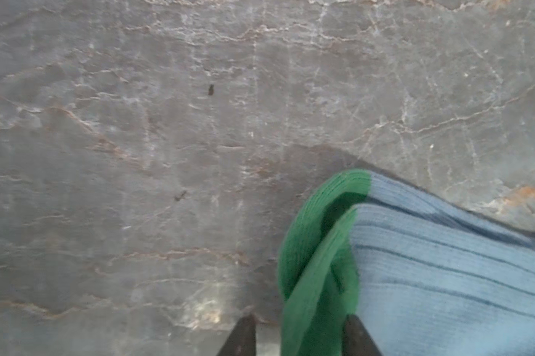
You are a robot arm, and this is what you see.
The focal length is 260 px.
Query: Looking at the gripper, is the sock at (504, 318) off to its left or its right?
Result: right
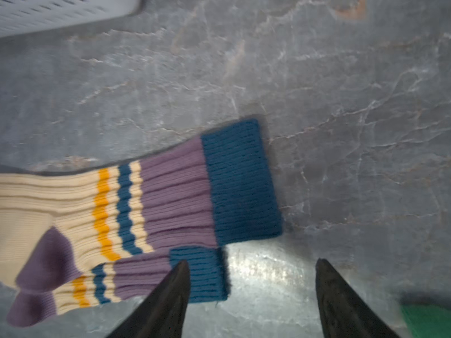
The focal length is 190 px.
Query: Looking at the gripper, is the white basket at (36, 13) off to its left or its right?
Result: left
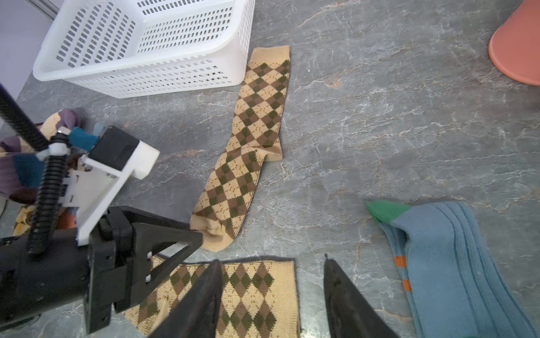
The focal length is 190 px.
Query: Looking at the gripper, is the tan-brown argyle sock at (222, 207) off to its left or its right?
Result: left
